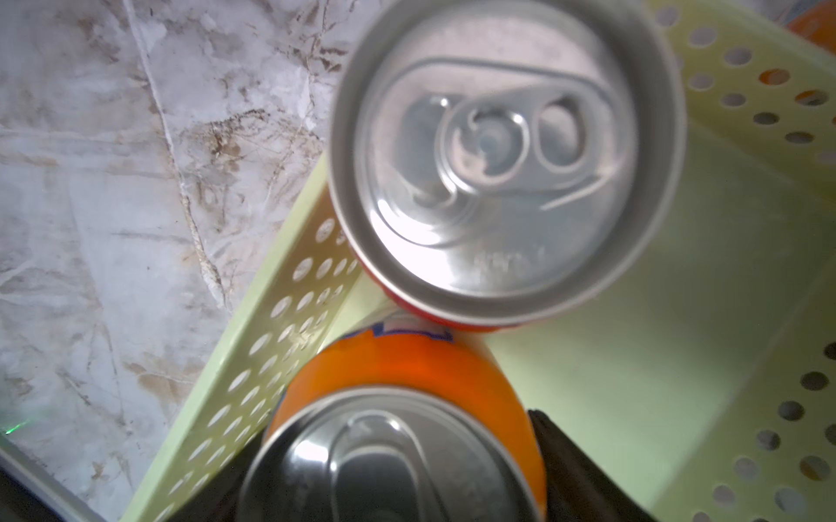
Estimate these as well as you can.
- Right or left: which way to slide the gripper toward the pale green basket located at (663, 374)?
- Right
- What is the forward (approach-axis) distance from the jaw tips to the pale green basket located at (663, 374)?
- About 0.048 metres
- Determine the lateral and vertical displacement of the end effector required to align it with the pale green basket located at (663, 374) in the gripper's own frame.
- 0.128 metres right; 0.028 metres down
